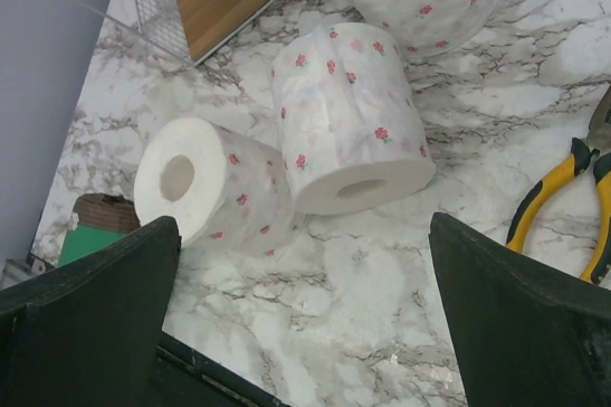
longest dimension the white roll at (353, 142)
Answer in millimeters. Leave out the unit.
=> 149
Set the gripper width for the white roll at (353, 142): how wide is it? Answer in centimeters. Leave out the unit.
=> 10.0
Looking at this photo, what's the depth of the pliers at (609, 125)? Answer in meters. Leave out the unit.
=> 0.290
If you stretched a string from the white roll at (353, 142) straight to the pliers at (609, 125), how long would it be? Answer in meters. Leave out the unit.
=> 0.172
